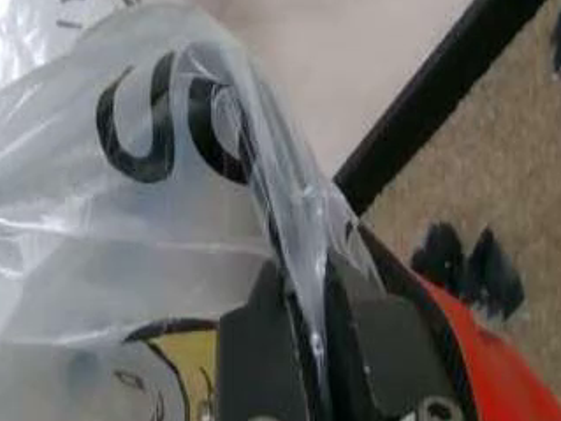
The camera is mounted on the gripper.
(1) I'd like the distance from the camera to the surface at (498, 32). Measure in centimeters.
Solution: 49.6 centimeters
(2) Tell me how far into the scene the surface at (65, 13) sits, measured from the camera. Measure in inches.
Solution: 13.5 inches
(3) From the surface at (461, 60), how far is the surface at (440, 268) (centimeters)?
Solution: 13.3 centimeters
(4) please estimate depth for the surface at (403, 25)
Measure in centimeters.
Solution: 48.5 centimeters
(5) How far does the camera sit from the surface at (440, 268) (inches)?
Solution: 19.6 inches
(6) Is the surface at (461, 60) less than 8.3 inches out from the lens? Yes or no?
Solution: No
